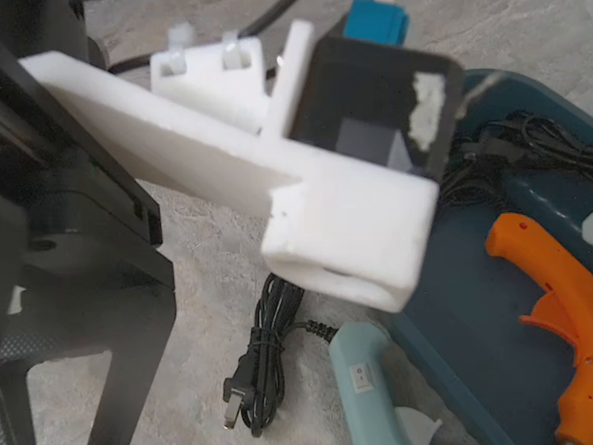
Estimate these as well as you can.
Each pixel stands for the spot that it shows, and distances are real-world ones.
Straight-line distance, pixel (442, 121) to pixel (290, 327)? Around 9.9 inches, point to point.
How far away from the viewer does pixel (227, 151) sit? About 4.3 inches from the camera.
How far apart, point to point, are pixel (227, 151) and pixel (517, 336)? Best guess: 11.0 inches.
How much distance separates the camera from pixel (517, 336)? About 13.1 inches.
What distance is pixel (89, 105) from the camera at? Somewhere near 4.4 inches.
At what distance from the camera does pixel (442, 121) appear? Close to 4.1 inches.
